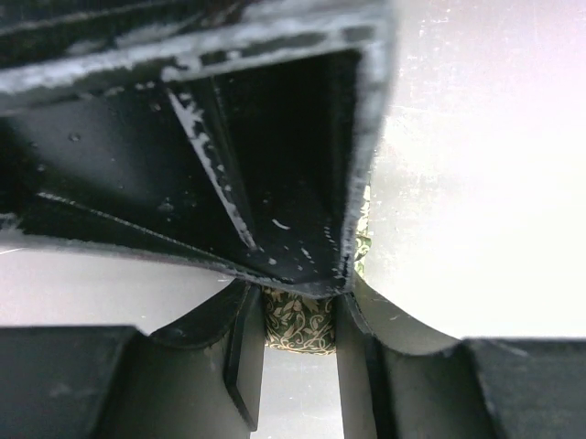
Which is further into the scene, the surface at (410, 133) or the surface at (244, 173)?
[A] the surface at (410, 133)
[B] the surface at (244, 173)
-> A
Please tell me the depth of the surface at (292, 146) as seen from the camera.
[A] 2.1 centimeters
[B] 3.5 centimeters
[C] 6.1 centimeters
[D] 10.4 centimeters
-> C
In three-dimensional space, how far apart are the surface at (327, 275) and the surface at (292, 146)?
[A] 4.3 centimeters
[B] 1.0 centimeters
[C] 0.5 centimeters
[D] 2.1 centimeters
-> A
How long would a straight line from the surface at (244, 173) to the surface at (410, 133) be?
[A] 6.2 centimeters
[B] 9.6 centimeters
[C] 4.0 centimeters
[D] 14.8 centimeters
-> B
